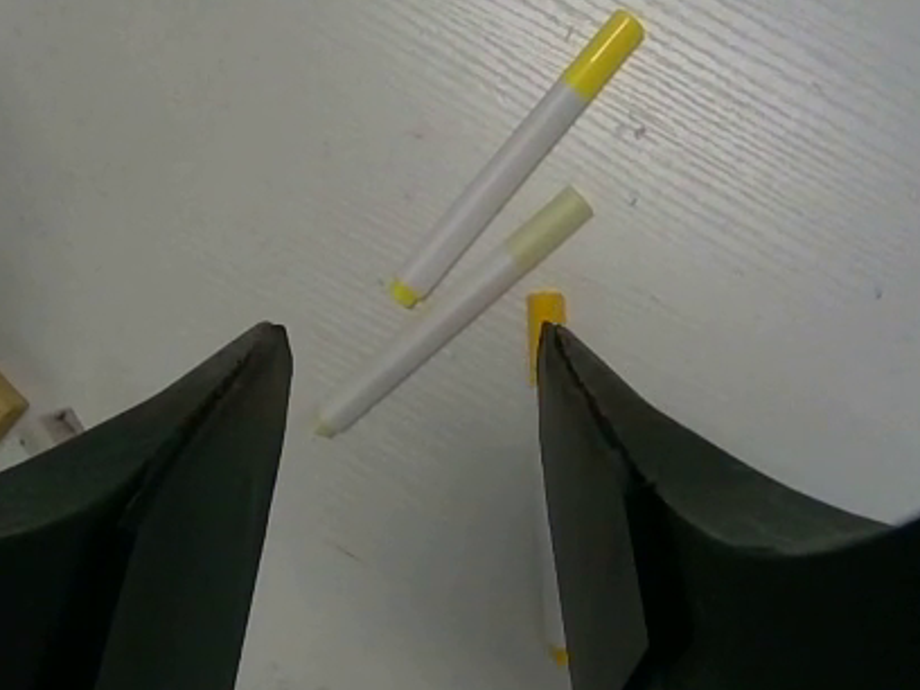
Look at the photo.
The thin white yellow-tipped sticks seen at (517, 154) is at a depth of 29.8 centimetres.
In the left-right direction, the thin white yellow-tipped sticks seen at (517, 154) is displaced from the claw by 2.8 centimetres to the right.
